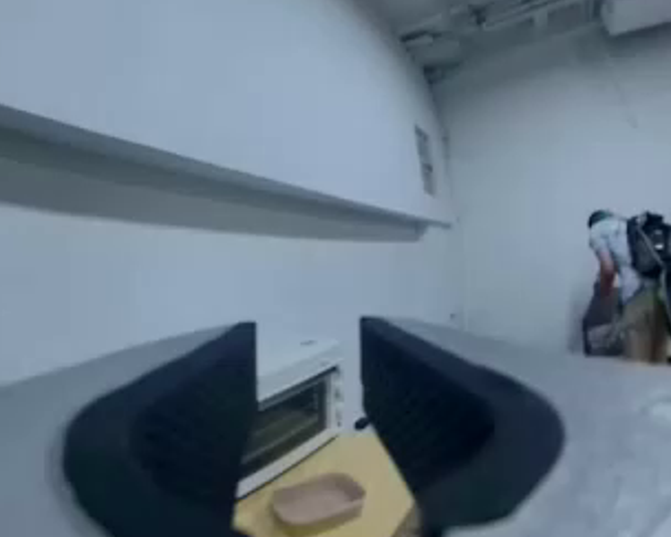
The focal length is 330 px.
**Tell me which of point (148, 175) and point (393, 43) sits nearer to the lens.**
Point (148, 175)

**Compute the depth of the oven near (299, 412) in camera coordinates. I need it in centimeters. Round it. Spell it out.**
Ninety-seven centimetres

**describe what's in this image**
A gripper's two dark fingers point toward a white toaster oven and a pinkish tray on a yellow surface, with a person wearing a backpack bending over by a white wall at right.

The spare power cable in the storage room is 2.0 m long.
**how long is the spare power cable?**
The spare power cable is 2.0 m long.

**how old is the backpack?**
Can't tell from the photo.

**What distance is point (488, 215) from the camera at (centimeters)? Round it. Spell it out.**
Three hundred twenty-four centimetres

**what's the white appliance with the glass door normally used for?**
Toasting or baking food.

